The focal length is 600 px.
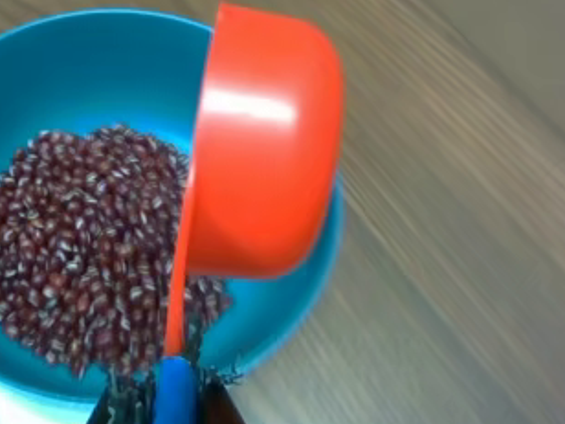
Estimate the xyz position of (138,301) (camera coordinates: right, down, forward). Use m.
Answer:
(-0.061, 0.038, 0.248)

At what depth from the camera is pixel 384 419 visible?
30.2 centimetres

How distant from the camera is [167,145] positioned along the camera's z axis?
0.29m

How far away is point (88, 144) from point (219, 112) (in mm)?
184

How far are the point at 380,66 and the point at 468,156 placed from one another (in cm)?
8.3

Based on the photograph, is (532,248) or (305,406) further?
(532,248)

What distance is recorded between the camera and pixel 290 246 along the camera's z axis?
126 millimetres

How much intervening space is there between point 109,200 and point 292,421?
136 mm

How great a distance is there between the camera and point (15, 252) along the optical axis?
0.24 m

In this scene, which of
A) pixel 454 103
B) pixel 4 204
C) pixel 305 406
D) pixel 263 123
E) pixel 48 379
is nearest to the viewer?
pixel 263 123

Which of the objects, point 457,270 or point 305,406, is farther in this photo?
point 457,270

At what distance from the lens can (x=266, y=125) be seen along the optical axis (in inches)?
4.59

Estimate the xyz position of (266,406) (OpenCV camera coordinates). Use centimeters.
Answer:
(-0.9, 9.3, 29.1)

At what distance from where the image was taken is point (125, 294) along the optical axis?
24.7cm

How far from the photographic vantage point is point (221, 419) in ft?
0.25

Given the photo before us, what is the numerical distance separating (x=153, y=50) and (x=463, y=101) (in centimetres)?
23.2

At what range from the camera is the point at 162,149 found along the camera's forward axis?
0.29 metres

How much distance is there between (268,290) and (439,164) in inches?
6.99

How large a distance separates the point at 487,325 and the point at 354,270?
74 millimetres

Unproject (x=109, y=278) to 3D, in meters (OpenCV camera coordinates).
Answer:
(-0.074, 0.028, 0.247)

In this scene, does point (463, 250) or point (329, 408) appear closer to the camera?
point (329, 408)

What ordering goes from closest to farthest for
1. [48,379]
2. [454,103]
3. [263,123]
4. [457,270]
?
1. [263,123]
2. [48,379]
3. [457,270]
4. [454,103]

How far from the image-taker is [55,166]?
10.59 inches
